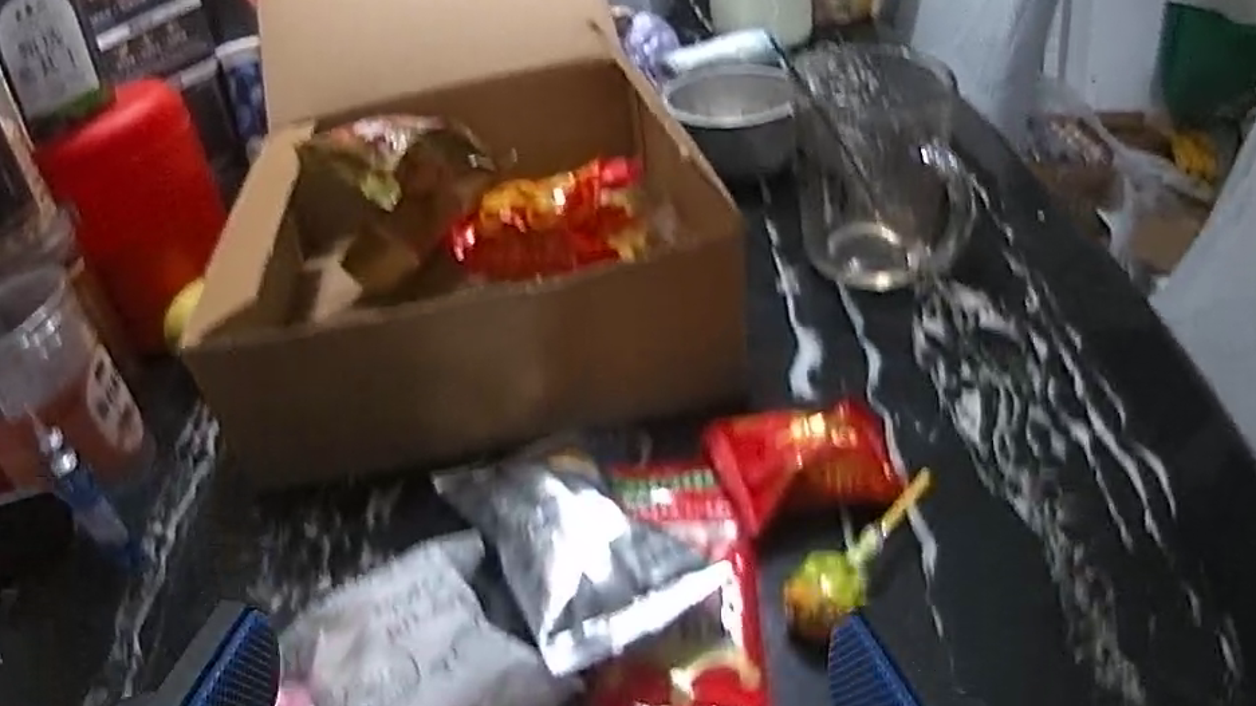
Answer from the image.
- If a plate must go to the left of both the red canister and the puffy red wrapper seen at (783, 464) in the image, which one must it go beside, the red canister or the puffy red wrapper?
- the red canister
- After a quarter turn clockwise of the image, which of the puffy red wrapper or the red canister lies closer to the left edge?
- the puffy red wrapper
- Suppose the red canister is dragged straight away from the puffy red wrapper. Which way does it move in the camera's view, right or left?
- left
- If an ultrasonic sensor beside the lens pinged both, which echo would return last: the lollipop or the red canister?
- the red canister
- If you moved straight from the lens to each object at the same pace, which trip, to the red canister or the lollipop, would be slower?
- the red canister
